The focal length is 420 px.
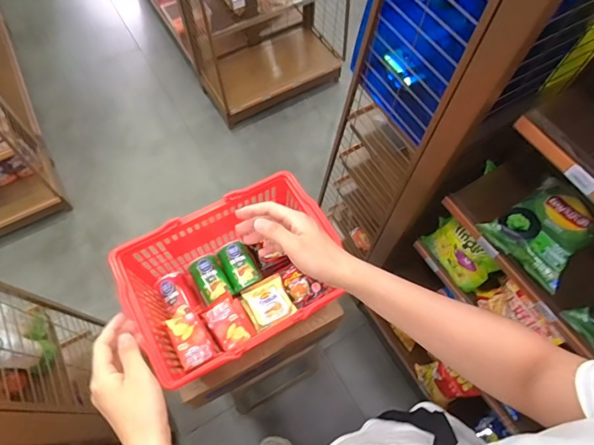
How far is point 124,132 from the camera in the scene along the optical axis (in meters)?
2.011

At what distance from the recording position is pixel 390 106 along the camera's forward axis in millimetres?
797

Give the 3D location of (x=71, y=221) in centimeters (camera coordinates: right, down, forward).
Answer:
(-98.5, -0.4, 182.2)

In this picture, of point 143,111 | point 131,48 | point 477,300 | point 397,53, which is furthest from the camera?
point 131,48

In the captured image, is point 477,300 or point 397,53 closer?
point 397,53

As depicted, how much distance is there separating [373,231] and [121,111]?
4.943 feet

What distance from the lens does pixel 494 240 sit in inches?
31.24

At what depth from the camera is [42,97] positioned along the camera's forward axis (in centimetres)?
209.9

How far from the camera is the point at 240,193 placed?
2.858 feet

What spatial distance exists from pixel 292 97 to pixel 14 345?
5.691 feet

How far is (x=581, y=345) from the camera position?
29.83 inches

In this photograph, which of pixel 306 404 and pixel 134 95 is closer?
pixel 306 404

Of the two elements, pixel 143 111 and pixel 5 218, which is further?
pixel 143 111

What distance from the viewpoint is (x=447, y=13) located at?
1.854 ft

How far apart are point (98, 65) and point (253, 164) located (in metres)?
1.053

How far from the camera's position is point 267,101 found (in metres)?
2.081

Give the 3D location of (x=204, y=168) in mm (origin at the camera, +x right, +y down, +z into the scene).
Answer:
(-419, -245, 1903)

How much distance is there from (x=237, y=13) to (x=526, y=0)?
1985 mm

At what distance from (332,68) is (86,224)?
140.6 centimetres

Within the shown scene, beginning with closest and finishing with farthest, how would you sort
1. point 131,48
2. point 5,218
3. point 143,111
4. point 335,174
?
point 335,174 → point 5,218 → point 143,111 → point 131,48

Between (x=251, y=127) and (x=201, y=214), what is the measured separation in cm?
133.7

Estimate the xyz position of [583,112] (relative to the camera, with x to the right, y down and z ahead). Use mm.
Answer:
(546, -210, 804)

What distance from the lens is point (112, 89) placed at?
2.153 metres
